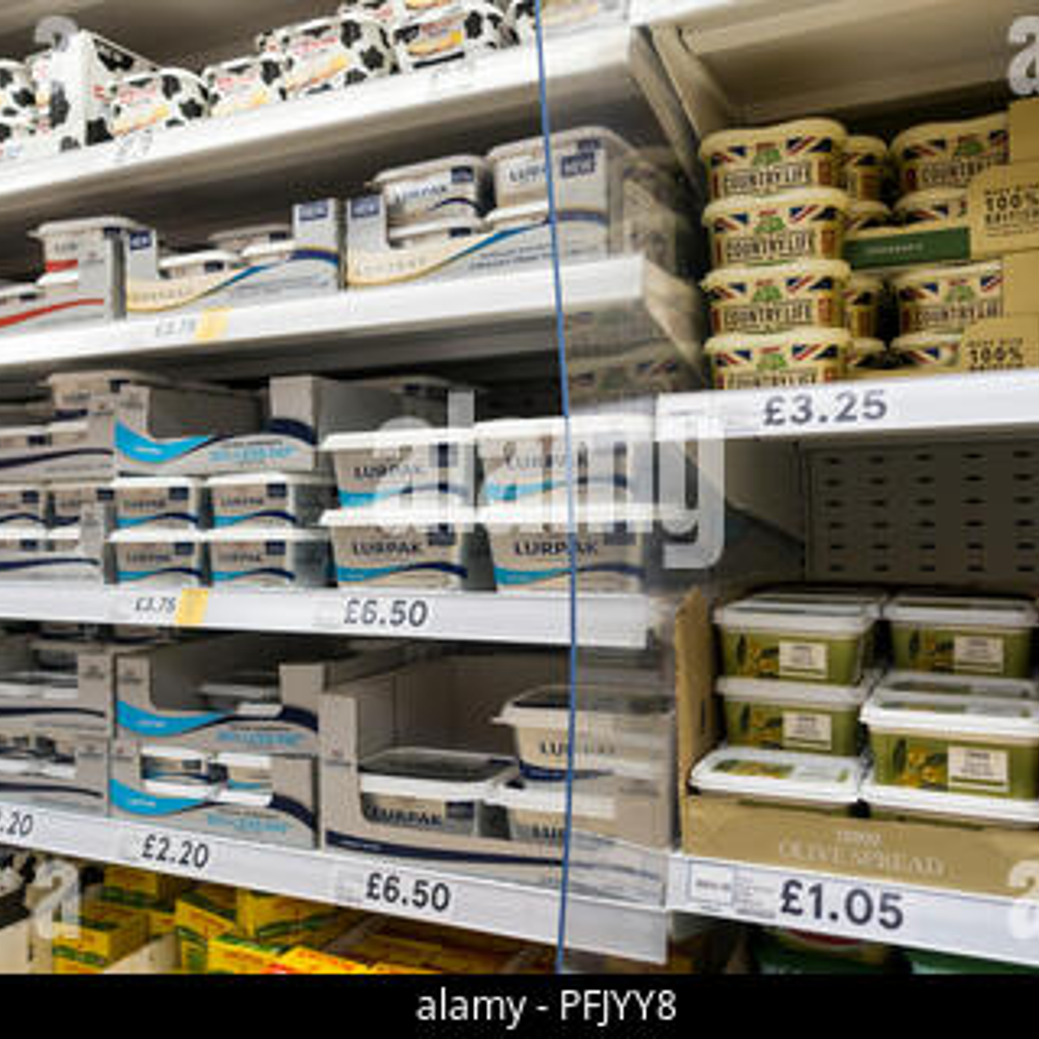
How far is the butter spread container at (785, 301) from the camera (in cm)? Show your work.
Edge pixels: (705, 302), (848, 291)
True span ≈ 16.1 cm
Span in the image = sqrt((848 - 705)^2 + (302 - 291)^2) = 143 px
Focal length ≈ 880 px
Depth = focal length * true span / span in the image = 880 * 16.1 / 143 = 99.1 cm
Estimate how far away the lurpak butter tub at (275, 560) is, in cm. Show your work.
Edge pixels: (207, 556), (329, 556)
True span ≈ 18.7 cm
Span in the image = 329 - 207 = 122 px
Depth = focal length * true span / span in the image = 880 * 18.7 / 122 = 134.9 cm
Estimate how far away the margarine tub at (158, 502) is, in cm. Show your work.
Edge pixels: (113, 503), (205, 502)
True span ≈ 14.7 cm
Span in the image = sqrt((205 - 113)^2 + (503 - 502)^2) = 92 px
Depth = focal length * true span / span in the image = 880 * 14.7 / 92 = 140.6 cm
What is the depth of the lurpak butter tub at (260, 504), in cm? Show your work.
Edge pixels: (207, 501), (331, 499)
True span ≈ 18.9 cm
Span in the image = sqrt((331 - 207)^2 + (501 - 499)^2) = 124 px
Depth = focal length * true span / span in the image = 880 * 18.9 / 124 = 134.1 cm
